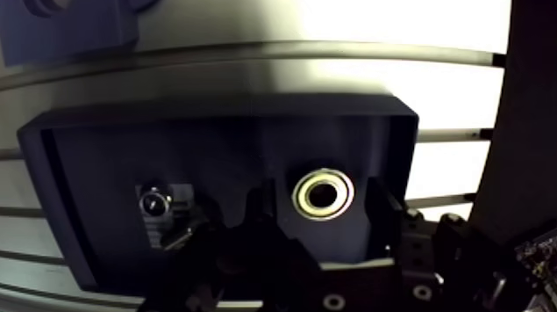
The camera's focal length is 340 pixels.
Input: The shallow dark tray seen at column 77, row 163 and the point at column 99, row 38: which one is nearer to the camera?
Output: The point at column 99, row 38.
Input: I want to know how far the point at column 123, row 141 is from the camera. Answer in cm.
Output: 17.6 centimeters.
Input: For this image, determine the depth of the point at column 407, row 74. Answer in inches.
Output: 6.8 inches.
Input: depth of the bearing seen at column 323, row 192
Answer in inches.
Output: 7.4 inches.
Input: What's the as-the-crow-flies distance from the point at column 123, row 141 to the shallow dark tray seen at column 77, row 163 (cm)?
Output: 3.8 centimeters.
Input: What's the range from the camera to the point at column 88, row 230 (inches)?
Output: 8.0 inches.
